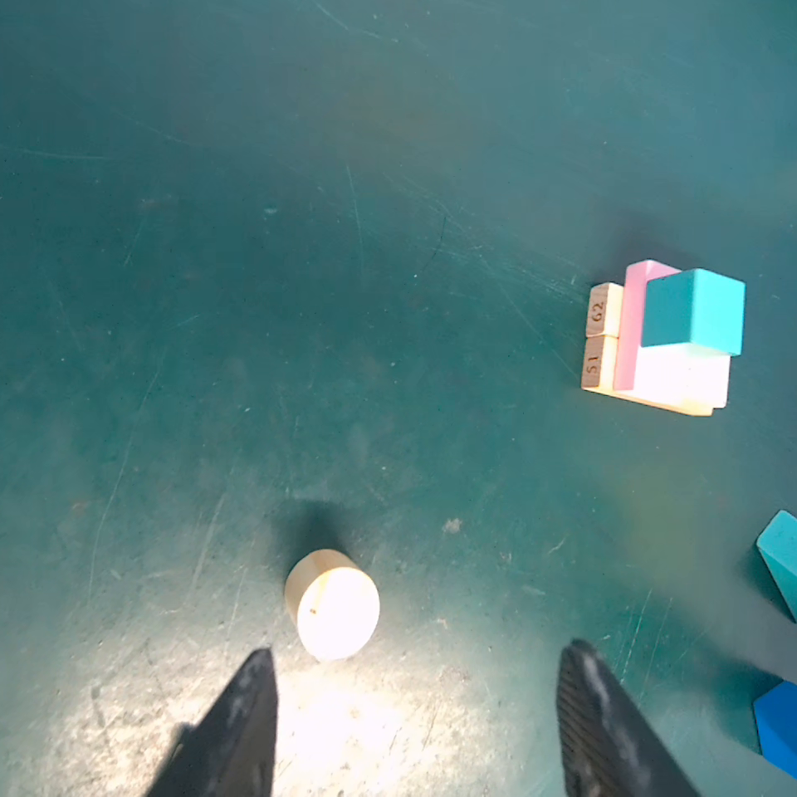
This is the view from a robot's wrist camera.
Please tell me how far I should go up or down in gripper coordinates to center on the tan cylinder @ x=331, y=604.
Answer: 0.079 m down
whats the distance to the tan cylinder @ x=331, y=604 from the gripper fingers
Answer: 0.114 m
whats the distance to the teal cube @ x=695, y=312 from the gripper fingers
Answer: 0.194 m
